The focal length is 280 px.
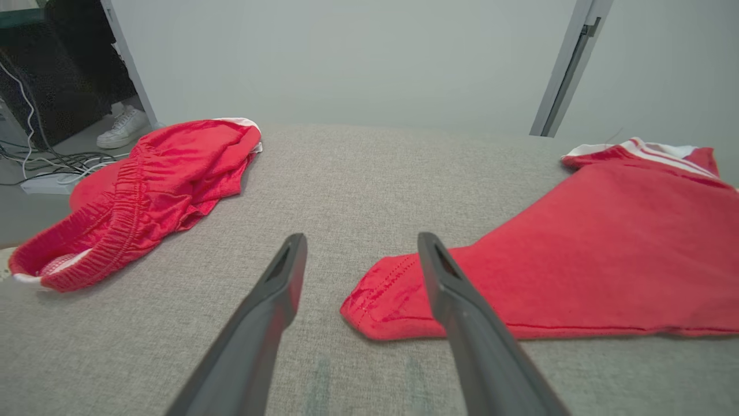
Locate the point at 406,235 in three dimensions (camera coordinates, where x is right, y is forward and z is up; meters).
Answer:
(0.029, 0.220, -0.011)

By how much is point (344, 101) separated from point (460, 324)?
682mm

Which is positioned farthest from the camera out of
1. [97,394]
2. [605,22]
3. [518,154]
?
[605,22]

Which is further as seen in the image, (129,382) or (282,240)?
(282,240)

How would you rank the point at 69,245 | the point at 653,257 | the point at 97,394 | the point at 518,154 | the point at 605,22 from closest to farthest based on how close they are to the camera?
1. the point at 97,394
2. the point at 653,257
3. the point at 69,245
4. the point at 518,154
5. the point at 605,22

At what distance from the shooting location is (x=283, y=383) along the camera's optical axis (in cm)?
14.5

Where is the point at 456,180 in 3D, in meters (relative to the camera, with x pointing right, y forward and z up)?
(0.086, 0.280, 0.040)

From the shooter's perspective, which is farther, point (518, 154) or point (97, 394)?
point (518, 154)

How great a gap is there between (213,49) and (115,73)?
875mm

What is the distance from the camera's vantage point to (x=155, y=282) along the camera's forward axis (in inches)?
7.53

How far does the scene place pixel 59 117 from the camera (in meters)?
1.122

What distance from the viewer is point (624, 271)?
0.559 feet

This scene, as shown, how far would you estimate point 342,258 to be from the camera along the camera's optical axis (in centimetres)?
20.3

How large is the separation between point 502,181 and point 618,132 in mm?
612

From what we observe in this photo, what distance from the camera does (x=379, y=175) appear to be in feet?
0.945

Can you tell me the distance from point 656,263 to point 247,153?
35.2 cm

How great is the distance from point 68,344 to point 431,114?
2.269 feet

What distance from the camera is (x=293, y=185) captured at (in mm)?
275

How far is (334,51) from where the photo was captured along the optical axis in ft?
1.993

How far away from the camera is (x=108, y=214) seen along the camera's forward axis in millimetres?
211

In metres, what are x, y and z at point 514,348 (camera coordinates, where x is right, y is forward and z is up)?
(0.032, 0.062, -0.028)

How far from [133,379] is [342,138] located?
1.022 ft

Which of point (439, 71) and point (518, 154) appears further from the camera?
point (439, 71)
